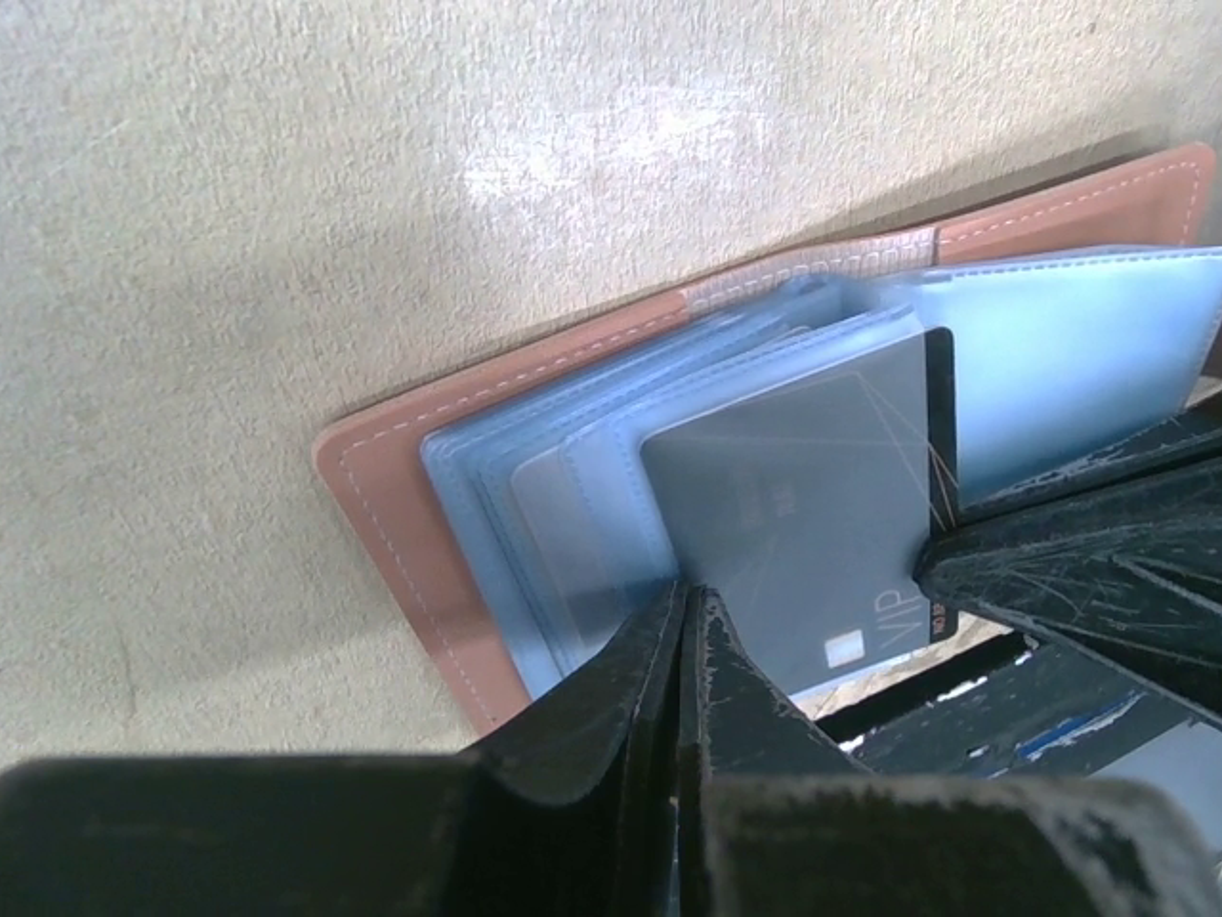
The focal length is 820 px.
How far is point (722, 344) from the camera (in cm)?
12.9
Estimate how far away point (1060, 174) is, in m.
0.152
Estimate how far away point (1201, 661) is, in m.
0.159
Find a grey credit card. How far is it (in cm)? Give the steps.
Position in the image: (802, 478)
Opposite edges: (685, 577), (954, 479)
Size in the image = √((954 − 685)² + (577 − 479)²) = 286 px
Real size ≈ 5.4 cm
Depth = focal length × real size ÷ size in the image = 820 × 5.4 ÷ 286 = 15.5 cm
